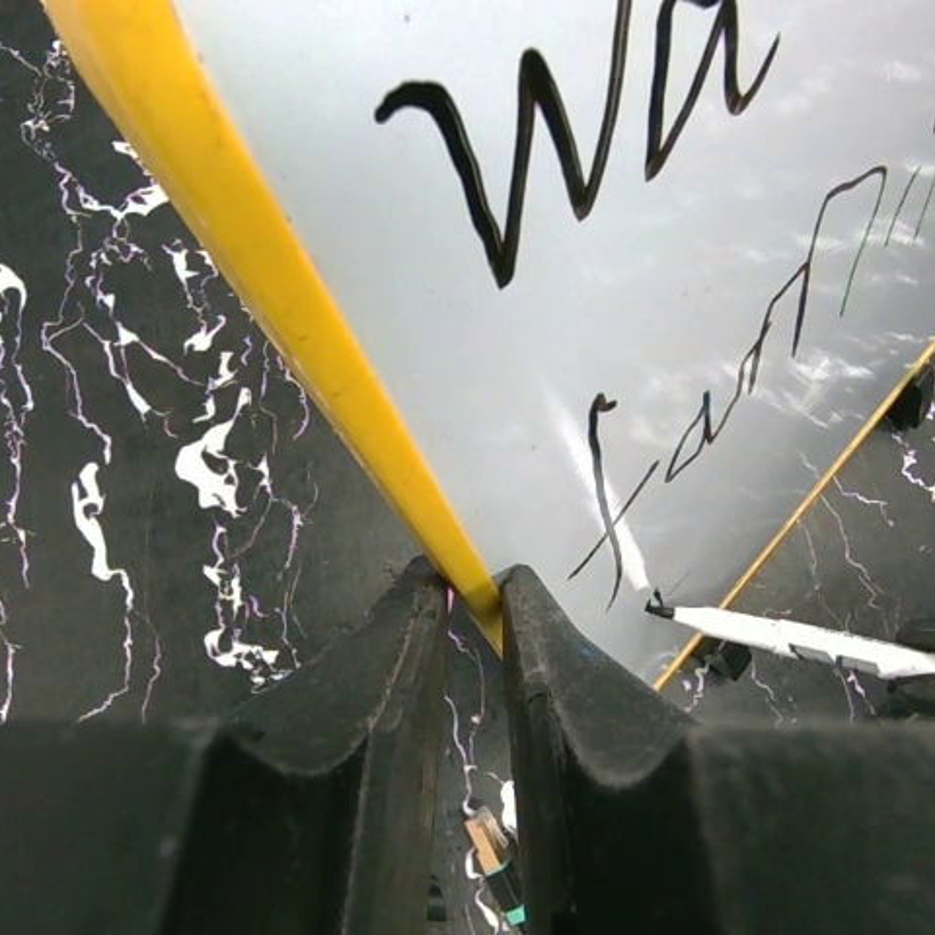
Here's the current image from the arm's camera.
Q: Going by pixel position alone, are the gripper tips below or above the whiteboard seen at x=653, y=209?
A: below
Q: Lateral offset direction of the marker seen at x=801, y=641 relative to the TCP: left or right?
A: right
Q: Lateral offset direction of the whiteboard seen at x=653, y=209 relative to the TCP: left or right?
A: right
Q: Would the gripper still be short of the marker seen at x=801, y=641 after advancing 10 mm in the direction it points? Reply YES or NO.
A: YES
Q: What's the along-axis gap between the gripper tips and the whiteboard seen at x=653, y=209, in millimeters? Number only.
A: 19
